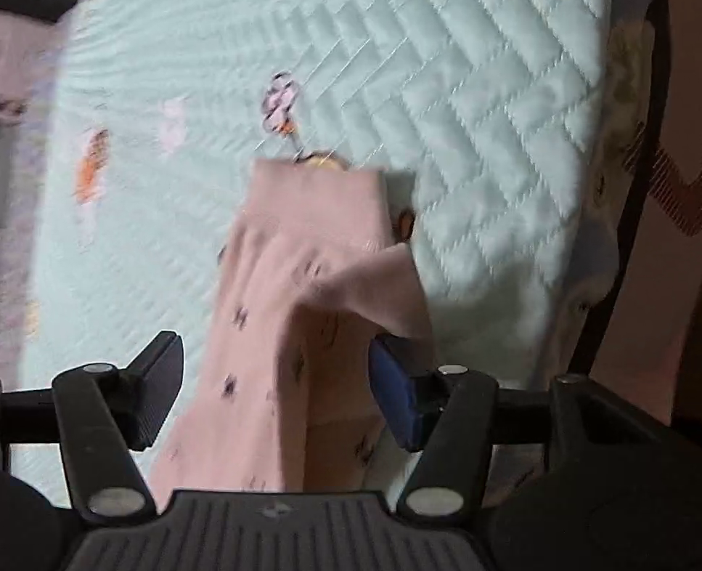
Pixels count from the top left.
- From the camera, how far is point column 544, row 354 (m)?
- 0.162 m
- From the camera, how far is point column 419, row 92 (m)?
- 0.191 m
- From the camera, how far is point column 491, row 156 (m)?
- 0.170 m
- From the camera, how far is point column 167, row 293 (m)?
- 0.371 m
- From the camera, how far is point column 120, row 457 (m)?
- 0.062 m
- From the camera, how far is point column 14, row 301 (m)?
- 1.193 m
